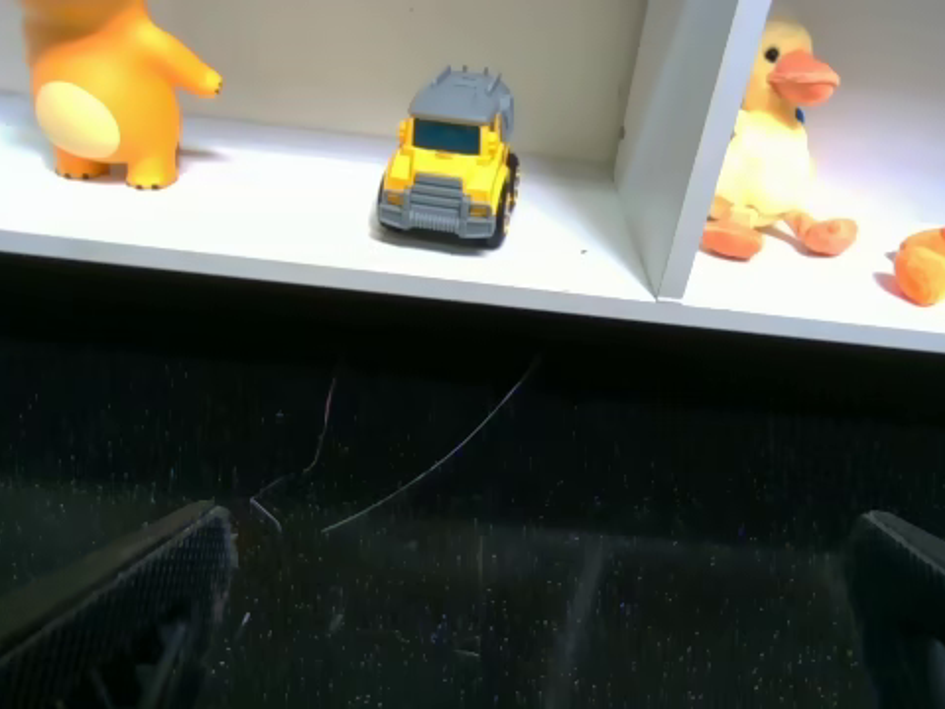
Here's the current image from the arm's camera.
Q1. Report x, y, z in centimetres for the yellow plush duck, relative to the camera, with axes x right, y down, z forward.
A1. (14.7, -10.1, 34.5)

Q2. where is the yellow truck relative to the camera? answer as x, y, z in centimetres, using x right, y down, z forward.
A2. (-2.3, -8.2, 29.3)

